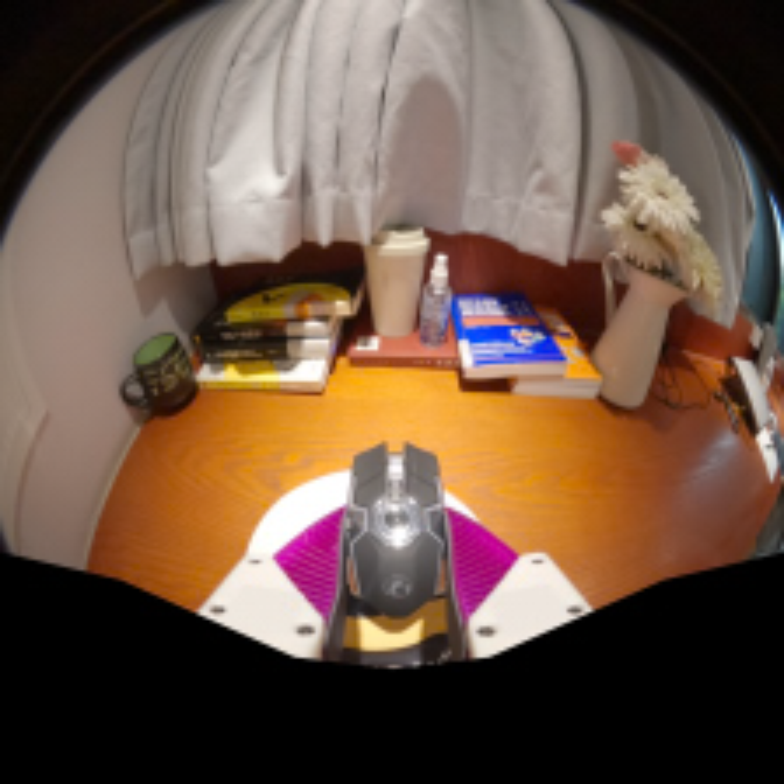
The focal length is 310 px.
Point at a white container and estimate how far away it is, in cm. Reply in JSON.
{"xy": [397, 257], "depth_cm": 37.5}
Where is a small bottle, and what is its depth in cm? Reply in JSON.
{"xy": [435, 299], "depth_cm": 40.1}
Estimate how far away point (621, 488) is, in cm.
28.7
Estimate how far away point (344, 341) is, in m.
0.489
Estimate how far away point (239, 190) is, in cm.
24.0
